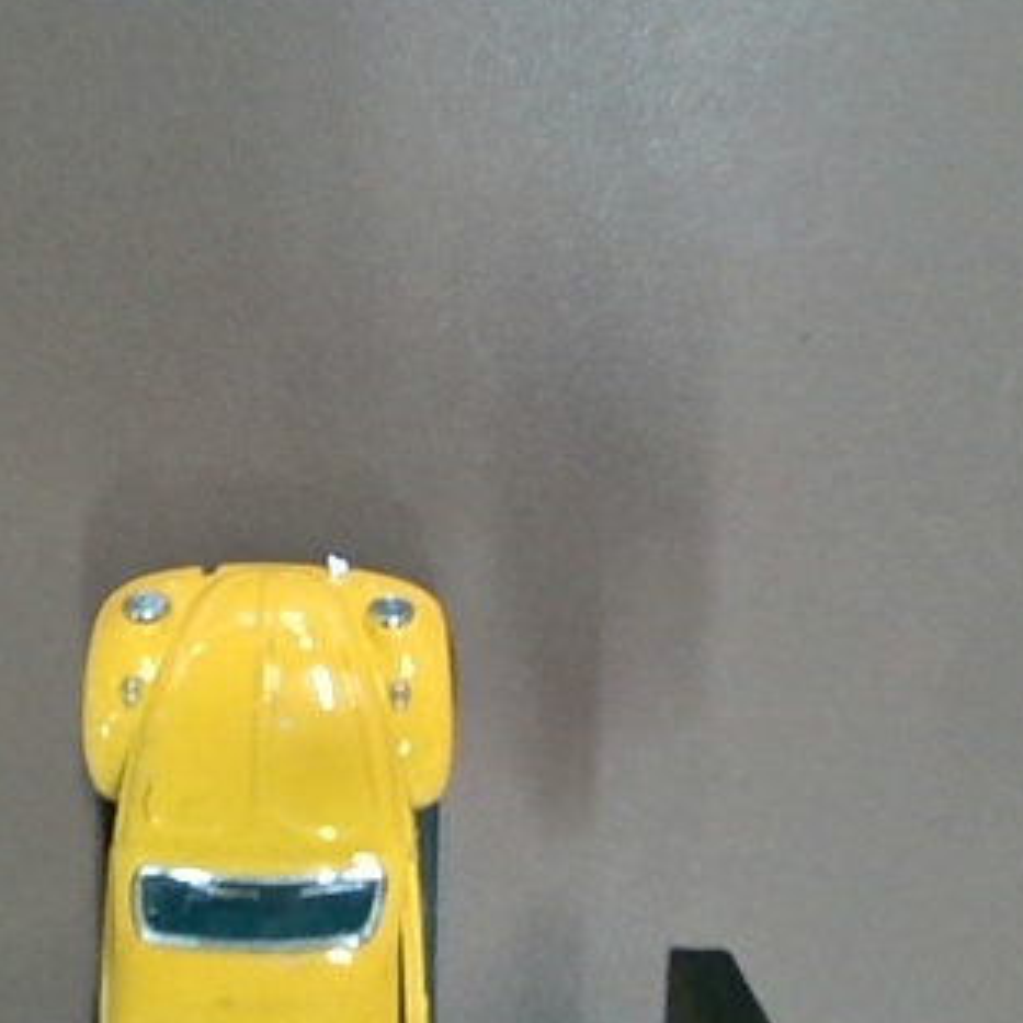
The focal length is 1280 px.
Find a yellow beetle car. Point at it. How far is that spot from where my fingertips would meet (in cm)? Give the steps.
Where the fingertips would meet: pixel (309, 975), depth ≈ 16.4 cm
Yellow beetle car: pixel (271, 702), depth ≈ 15.0 cm
Forward = object depth - fingertip depth = 15.0 - 16.4 = -1.4 cm
Right of the fingertips ≈ -0.3 cm
Down from the fingertips ≈ -3.7 cm
Straight-line distance = √(forward² + right² + down²) = √((-1.4)² + (-0.3)² + (-3.7)²) = 4.0 cm
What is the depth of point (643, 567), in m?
0.176
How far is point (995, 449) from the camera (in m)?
0.175
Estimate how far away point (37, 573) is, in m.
0.174
